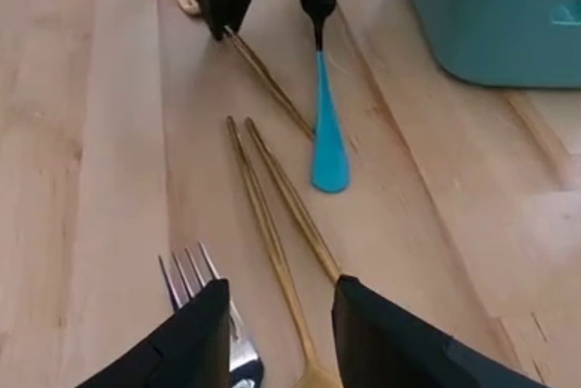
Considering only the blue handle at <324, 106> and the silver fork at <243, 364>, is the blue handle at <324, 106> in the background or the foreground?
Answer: the background
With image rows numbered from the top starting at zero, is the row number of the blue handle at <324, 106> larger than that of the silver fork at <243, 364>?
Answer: no
